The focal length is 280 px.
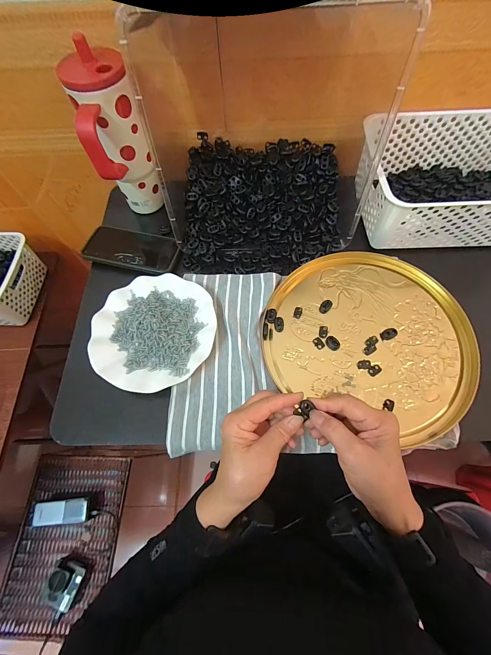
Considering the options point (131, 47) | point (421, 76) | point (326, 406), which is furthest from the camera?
point (421, 76)

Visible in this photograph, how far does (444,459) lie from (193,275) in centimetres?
109.3

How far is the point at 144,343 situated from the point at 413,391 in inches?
15.23

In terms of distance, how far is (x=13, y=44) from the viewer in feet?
1.298

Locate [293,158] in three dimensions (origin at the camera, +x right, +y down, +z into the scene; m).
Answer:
(0.083, -0.290, 0.482)

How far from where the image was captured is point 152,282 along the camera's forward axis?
17.99 inches

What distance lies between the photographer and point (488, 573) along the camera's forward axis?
1.973 feet

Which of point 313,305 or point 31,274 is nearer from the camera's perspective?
point 313,305

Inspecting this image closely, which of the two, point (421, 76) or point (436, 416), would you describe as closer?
point (436, 416)

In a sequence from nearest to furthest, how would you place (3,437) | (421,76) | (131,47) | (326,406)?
1. (326,406)
2. (131,47)
3. (421,76)
4. (3,437)

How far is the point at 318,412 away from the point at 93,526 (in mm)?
745

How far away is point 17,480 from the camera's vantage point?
105.6cm

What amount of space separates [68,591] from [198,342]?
69.0 centimetres

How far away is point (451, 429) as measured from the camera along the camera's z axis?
0.362m

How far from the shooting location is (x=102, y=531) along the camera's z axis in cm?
70.7

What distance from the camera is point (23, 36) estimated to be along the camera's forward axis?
0.386 meters

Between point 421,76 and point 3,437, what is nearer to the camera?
point 421,76

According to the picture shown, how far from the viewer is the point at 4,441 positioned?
59.7cm

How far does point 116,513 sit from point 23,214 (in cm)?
76.6

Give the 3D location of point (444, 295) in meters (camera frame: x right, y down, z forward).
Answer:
(0.308, -0.049, 0.433)

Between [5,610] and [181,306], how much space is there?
33.51 inches

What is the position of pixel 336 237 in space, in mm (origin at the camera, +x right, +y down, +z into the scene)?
(158, -157, 487)

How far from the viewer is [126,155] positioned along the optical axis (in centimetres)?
43.1
